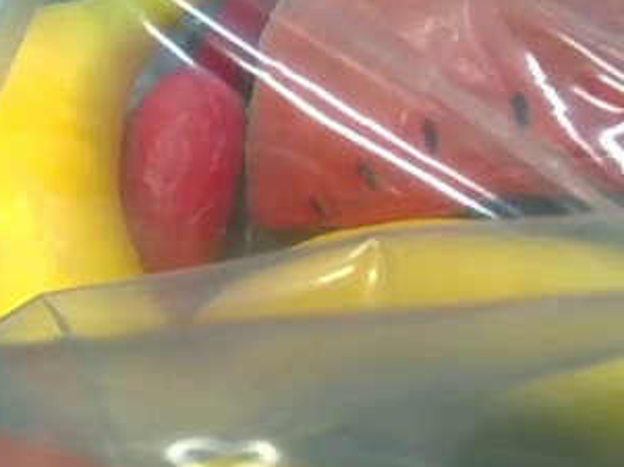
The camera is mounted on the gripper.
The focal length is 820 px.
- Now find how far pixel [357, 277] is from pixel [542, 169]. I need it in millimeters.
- Around 47 mm, point to point.
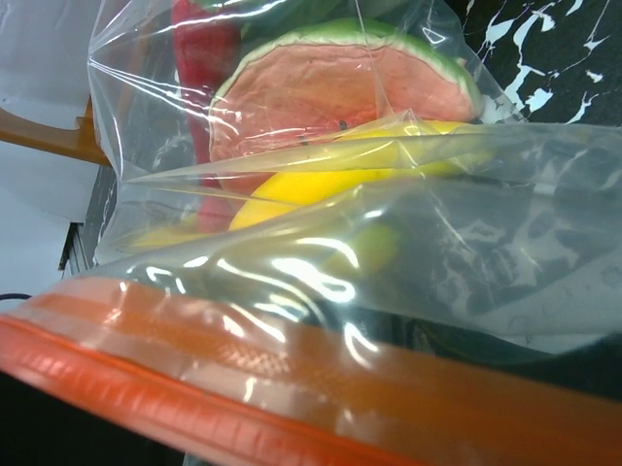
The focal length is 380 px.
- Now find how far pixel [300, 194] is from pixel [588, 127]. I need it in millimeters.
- Around 90 mm, point to point.
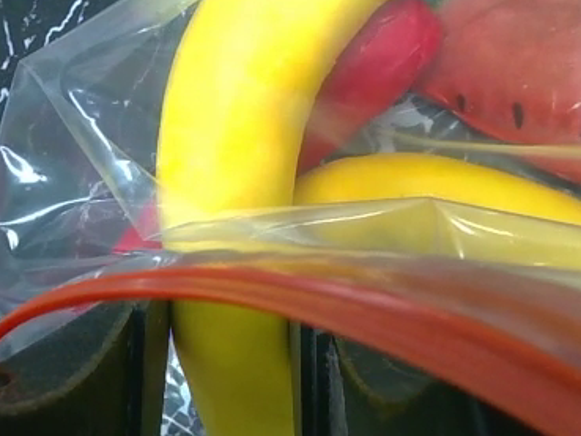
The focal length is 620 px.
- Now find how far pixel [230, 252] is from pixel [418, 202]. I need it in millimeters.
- Around 48 mm, point to point.
